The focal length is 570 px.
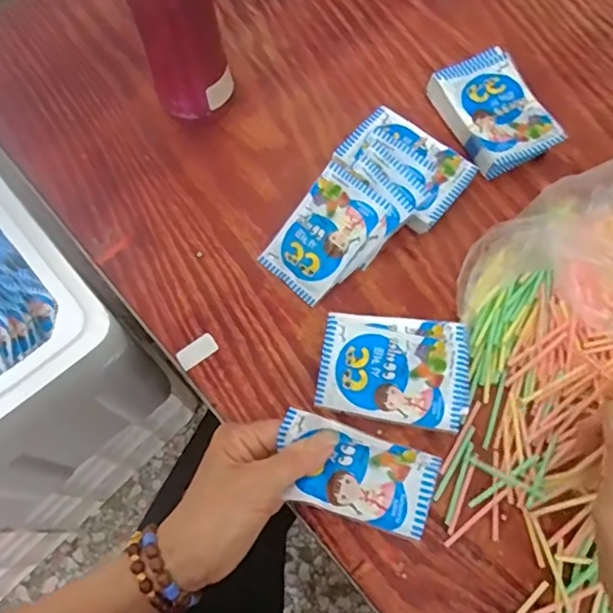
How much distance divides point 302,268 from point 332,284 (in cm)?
2.8

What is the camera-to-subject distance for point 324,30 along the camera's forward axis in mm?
577

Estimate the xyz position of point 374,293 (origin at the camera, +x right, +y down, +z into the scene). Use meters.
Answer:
(0.056, -0.010, 0.478)

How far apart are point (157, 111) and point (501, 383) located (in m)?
0.392

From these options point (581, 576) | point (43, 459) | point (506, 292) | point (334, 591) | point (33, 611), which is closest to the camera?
point (33, 611)

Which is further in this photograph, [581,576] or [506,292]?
[506,292]

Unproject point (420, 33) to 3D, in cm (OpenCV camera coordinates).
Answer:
(11.5, -27.4, 57.8)

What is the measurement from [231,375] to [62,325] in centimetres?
13.8

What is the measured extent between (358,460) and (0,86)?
0.501m

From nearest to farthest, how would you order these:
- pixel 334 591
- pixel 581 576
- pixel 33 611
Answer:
pixel 33 611, pixel 581 576, pixel 334 591

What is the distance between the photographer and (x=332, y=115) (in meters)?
0.538

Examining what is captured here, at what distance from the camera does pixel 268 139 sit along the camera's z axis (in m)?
0.525

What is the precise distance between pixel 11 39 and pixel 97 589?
53.9 cm

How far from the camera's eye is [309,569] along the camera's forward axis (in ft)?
3.181

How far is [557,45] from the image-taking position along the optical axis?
56.7cm

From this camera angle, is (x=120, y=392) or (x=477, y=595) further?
(x=120, y=392)

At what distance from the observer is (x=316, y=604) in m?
0.952

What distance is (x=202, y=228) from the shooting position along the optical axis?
49.8 cm

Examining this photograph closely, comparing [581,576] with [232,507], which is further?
[581,576]

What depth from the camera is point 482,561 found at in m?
0.404

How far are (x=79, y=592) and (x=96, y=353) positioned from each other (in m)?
0.182

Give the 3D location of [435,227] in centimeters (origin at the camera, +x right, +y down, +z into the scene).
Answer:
(11.1, -6.8, 49.4)

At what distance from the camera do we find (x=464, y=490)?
0.418 m
